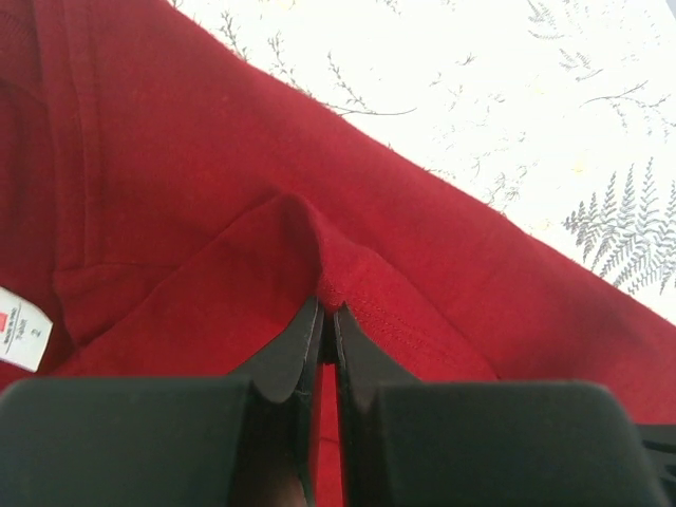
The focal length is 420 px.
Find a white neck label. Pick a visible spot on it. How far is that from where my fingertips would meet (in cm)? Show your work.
Where the fingertips would meet: pixel (325, 307), depth ≈ 14.9 cm
White neck label: pixel (21, 327), depth ≈ 14.4 cm
Ahead = object depth - fingertip depth = 14.4 - 14.9 = -0.5 cm
Right of the fingertips ≈ -10.7 cm
Down from the fingertips ≈ 0.7 cm
Straight-line distance = sqrt(ahead^2 + right^2 + down^2) = sqrt((-0.5)^2 + (-10.7)^2 + 0.7^2) = 10.7 cm
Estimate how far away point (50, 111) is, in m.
0.132
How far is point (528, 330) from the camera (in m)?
0.256
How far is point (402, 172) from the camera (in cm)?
19.2
